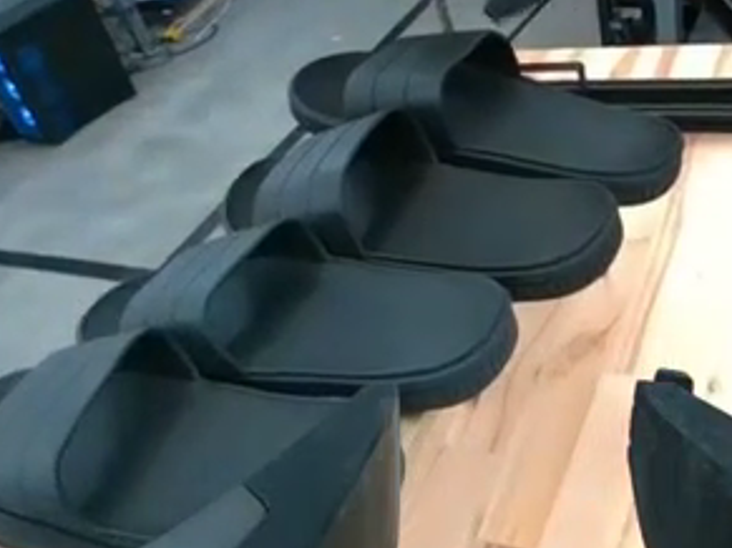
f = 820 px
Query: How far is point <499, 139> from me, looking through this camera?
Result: 487 millimetres
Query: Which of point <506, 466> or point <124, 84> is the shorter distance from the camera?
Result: point <506, 466>
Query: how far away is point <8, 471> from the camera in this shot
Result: 358 millimetres
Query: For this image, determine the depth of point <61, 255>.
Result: 2667 millimetres
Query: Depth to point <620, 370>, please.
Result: 562 millimetres
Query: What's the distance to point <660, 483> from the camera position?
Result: 90 millimetres
